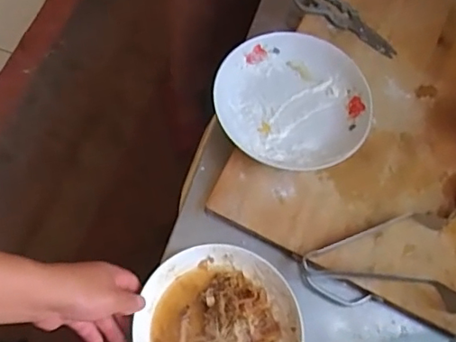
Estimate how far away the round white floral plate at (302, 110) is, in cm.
67.5
